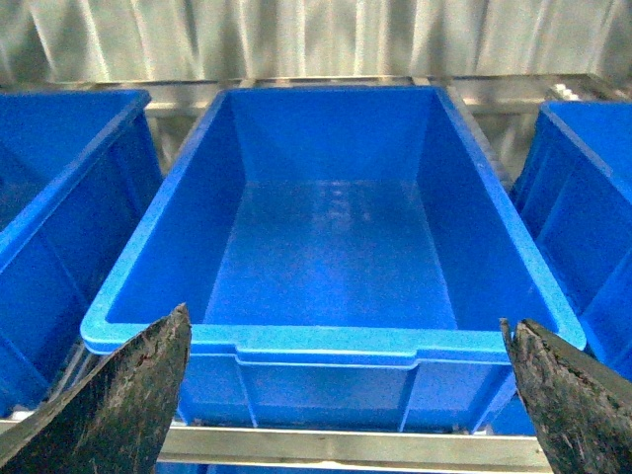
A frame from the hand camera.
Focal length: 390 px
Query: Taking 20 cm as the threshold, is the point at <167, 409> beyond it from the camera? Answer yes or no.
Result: no
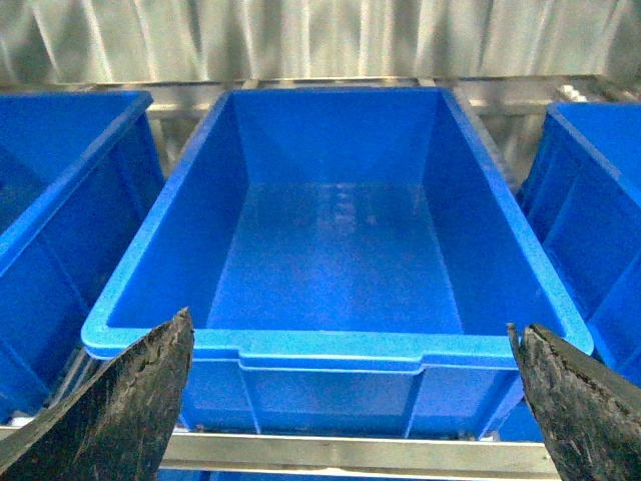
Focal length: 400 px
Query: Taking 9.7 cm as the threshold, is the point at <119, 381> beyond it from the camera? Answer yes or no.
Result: no
